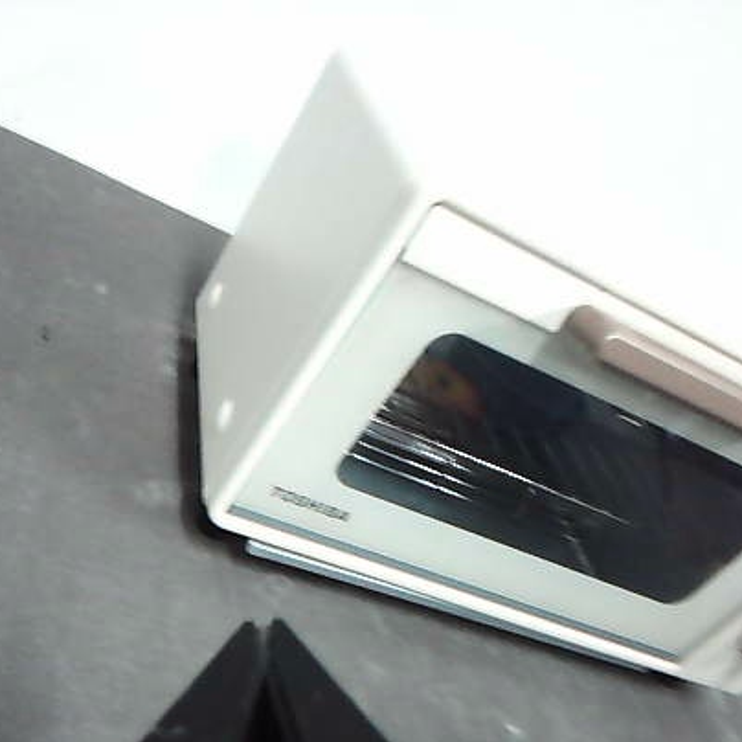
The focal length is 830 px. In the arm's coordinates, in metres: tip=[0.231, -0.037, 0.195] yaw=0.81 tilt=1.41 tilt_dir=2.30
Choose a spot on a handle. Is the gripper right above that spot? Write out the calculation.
Handle: at (616, 344)
Spot straight below the gripper: below the image
Error right in the image ≈ 0.132 m
Error up in the image ≈ 0.195 m
Image right, in the arm's axes = (cos(yaw), sin(yaw)) = (cos(0.81), sin(0.81)) = (0.689, 0.724)
Image up, in the arm's axes = (-sin(yaw), cos(yaw)) = (-0.724, 0.689)
Move = error right * image right + error up * image up = 0.132 * (0.689, 0.724) + 0.195 * (-0.724, 0.689) = (-0.050, 0.230) m
New position = tip + move = (0.231, -0.037) + (-0.050, 0.230) = (0.181, 0.193) m
Length of the move = sqrt((-0.050)^2 + 0.230^2) = 0.235 m
Lined up (within 0.02 m)? 0.235 >= 0.02, so no
